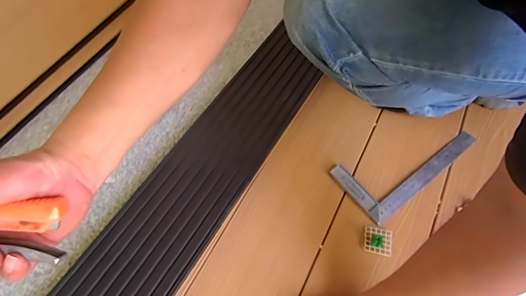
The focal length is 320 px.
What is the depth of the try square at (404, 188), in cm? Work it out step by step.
Edges: (368, 216), (464, 131)
Actual size ≈ 24.1 cm
Size in pixels = sqrt((464 - 368)^2 + (216 - 131)^2) = 128 px
Distance = focal length * actual size / size in pixels = 320 * 24.1 / 128 = 60.2 cm
